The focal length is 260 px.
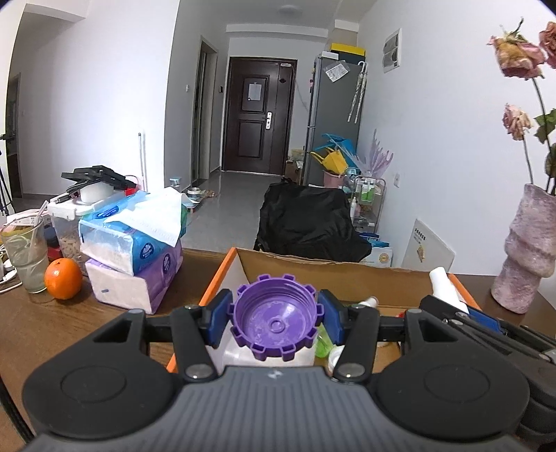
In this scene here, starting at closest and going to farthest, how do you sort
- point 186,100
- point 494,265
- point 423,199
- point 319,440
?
point 319,440 → point 494,265 → point 423,199 → point 186,100

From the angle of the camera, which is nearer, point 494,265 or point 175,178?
point 494,265

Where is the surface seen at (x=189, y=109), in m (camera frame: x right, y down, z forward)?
(-1.067, -1.491, 2.807)

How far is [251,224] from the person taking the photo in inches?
99.63

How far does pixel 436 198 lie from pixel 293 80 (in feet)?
12.259

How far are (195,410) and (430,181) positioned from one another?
57.78 inches

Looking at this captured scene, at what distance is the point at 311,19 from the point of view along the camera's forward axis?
2.943m

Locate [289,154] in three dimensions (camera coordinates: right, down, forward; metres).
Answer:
(0.238, -1.355, 4.458)

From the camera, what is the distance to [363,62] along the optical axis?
2305 millimetres

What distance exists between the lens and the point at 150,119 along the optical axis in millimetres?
2211

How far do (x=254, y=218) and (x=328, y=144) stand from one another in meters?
1.088

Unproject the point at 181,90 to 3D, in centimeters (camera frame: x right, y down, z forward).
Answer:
(-106.0, -156.6, 245.1)

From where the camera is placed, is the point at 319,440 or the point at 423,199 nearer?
the point at 319,440

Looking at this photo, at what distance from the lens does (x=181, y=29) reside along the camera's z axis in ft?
6.520

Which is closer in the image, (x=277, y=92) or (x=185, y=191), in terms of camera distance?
(x=185, y=191)

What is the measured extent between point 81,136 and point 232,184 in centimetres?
227.0

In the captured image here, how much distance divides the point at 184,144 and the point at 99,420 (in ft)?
10.539

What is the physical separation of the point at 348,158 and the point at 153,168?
1.936 meters

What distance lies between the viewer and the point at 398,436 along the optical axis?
0.115ft

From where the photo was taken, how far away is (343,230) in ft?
4.498

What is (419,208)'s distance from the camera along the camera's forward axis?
131.1 cm

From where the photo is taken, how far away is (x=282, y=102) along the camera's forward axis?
4100mm

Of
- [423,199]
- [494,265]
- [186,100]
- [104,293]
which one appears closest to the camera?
[104,293]
